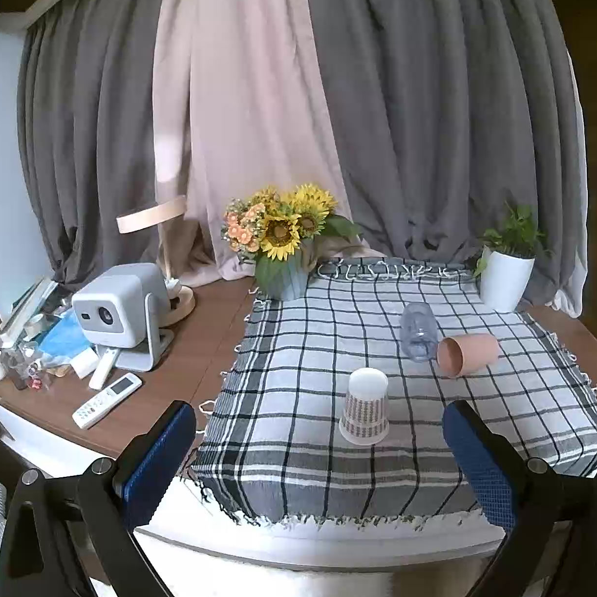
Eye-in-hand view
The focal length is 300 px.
Operator: Horizontal direction for moving the projector to the tan paper cup @ (467, 355)? (left/right)
(A) right
(B) left
Robot: (A) right
Operator: In the photo, is the projector right or left of the checked cloth @ (303, 367)?
(A) right
(B) left
Robot: (B) left
Operator: In the photo, is the projector right or left of the white potted plant?
(A) right
(B) left
Robot: (B) left
